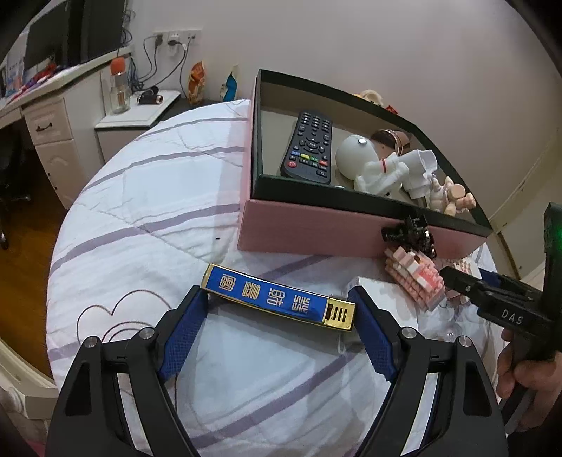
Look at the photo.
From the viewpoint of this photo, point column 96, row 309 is 84 mm away.
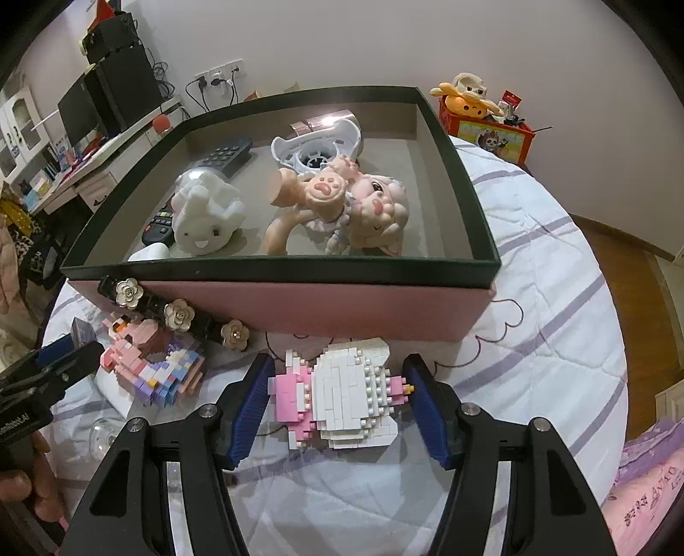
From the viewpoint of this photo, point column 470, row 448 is 57 mm away.
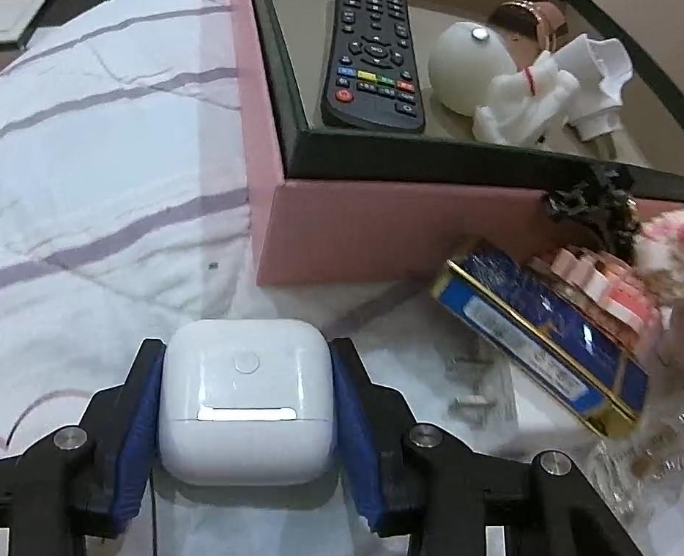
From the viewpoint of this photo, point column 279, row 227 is 115 mm away.
